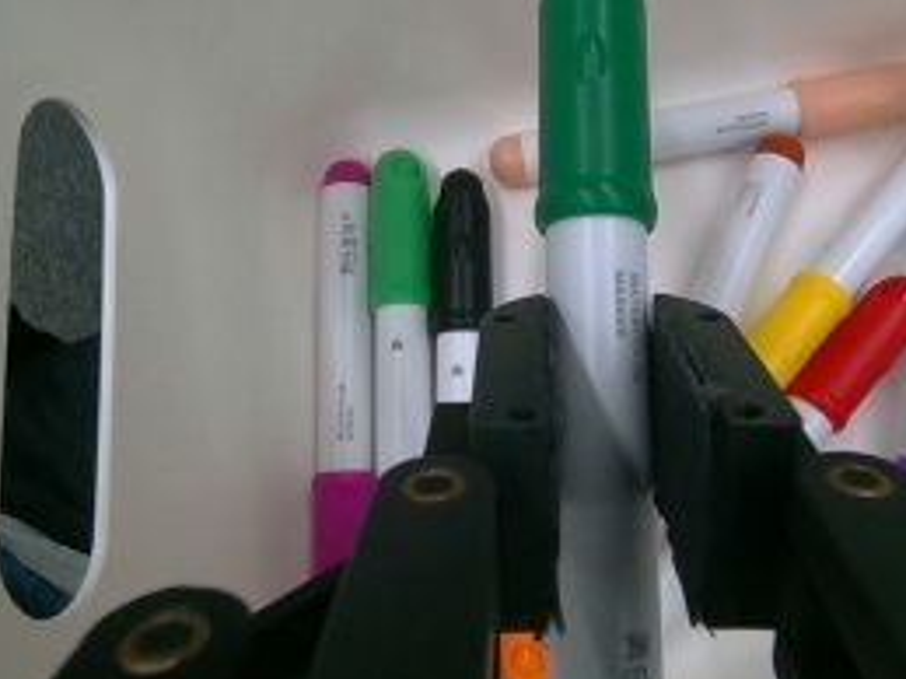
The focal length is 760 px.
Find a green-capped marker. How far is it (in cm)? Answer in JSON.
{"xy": [592, 96], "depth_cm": 10.4}
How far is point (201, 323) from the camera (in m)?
0.168
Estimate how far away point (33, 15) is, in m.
0.126
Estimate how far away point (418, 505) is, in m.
0.067
